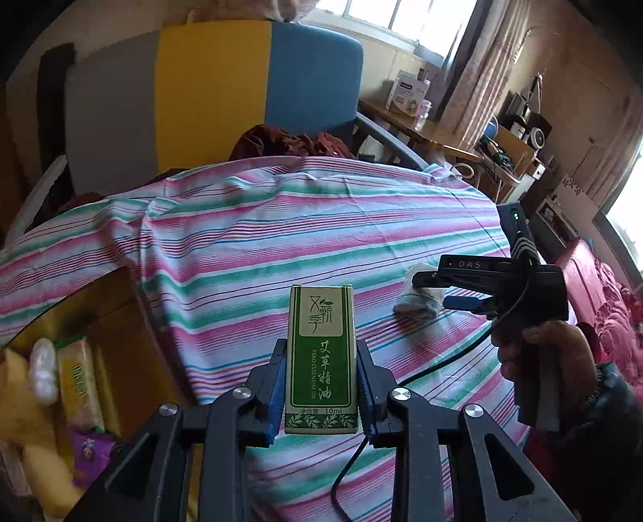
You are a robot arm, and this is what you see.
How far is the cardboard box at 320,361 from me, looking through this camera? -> ~4.1 inches.
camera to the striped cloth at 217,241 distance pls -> ~11.2 inches.
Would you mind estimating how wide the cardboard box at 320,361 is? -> ~1.2 inches.
